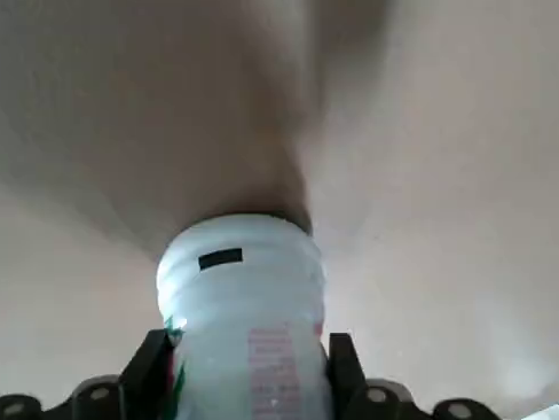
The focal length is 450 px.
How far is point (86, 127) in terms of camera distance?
11.1 cm

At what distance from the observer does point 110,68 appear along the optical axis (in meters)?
0.099

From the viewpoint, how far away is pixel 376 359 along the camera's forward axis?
1.112 ft

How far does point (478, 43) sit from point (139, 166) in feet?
0.311

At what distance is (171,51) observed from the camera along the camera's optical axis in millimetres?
97

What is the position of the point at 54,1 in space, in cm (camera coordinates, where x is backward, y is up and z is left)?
(-8.4, 4.0, 4.4)

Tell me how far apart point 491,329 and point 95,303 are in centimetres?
26.8

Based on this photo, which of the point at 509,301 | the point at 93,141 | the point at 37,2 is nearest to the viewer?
the point at 37,2

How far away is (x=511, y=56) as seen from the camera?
0.371 ft

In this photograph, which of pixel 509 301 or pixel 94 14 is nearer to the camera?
pixel 94 14

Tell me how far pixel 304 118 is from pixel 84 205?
0.239 ft

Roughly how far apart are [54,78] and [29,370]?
0.211m

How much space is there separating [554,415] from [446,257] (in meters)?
0.847

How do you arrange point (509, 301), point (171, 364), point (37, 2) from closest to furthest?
point (37, 2)
point (171, 364)
point (509, 301)

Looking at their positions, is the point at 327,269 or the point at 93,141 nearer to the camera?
the point at 93,141

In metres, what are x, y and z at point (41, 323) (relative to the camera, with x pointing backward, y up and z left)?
(-0.200, -0.051, 0.108)

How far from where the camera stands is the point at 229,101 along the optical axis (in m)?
0.112

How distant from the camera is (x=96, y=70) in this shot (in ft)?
0.323

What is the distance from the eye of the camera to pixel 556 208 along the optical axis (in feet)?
0.600

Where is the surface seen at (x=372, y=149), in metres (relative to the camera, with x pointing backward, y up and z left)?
(-0.135, 0.018, -0.028)

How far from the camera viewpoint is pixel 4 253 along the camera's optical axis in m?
0.151

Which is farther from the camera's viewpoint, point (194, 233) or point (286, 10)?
point (194, 233)

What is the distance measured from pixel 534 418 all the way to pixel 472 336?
0.726 metres
